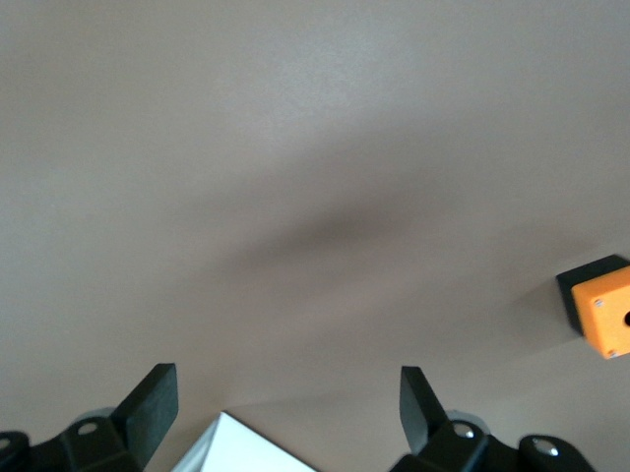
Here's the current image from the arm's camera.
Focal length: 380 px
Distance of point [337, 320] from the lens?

roughly 0.469 meters

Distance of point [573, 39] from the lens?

roughly 0.369 meters

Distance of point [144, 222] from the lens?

roughly 0.439 meters

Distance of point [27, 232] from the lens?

roughly 0.447 meters

